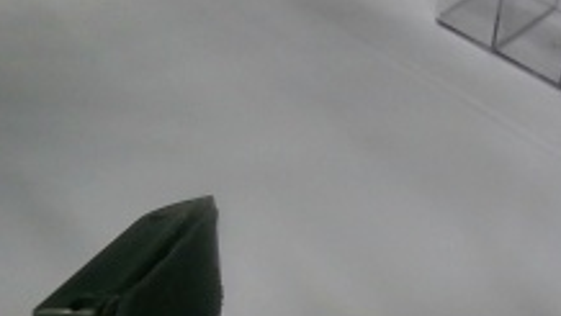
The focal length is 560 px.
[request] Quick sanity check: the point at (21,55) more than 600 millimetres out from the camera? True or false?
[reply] false
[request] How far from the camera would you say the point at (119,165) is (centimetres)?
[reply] About 26.5 centimetres.
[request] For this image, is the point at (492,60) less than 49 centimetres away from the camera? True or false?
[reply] true
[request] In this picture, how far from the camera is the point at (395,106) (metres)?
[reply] It's roughly 0.266 metres from the lens.
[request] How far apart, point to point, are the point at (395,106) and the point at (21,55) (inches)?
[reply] Around 8.1 inches.
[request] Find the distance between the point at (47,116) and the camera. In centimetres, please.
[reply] About 29.5 centimetres.
